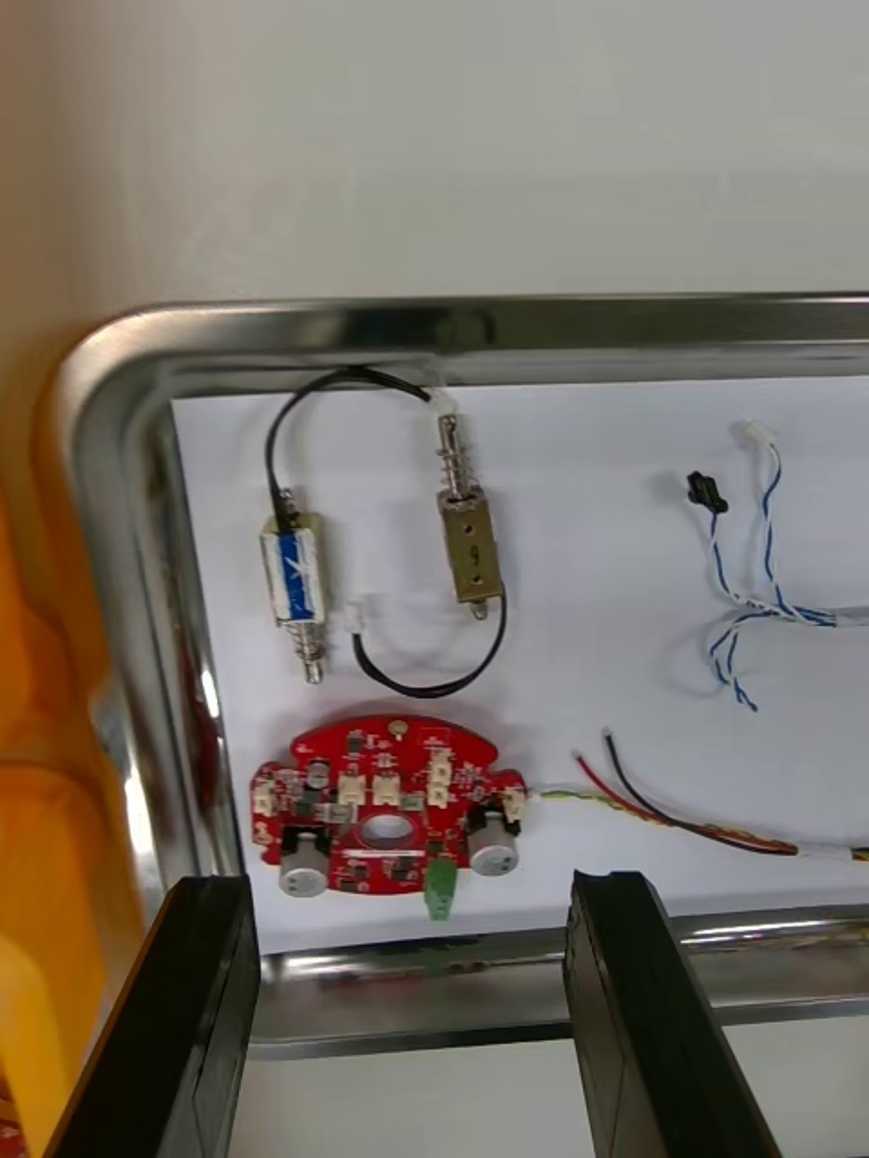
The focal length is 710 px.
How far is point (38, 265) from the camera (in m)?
0.18
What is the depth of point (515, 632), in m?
0.23
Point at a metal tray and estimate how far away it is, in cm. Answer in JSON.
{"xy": [116, 436], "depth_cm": 18.1}
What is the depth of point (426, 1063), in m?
0.31
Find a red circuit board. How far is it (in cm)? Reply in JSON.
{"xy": [435, 778], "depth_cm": 22.4}
